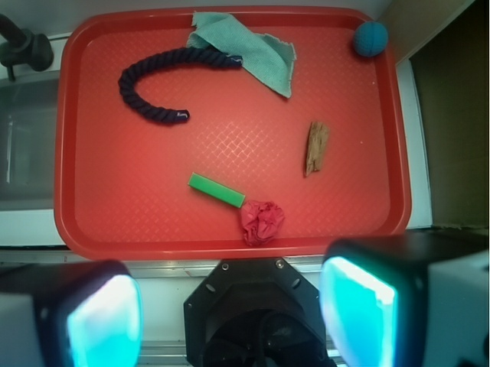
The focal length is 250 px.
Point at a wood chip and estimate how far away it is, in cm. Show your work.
Pixel: (318, 130)
Opposite edges: (313, 171), (320, 122)
Apparent size = sqrt((320 - 313)^2 + (171 - 122)^2) = 49 px
True size: about 5.7 cm
Depth = focal length * true size / apparent size = 250 * 5.7 / 49 = 29.1 cm
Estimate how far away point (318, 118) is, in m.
0.302
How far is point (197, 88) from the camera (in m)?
0.300
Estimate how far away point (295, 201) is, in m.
0.294
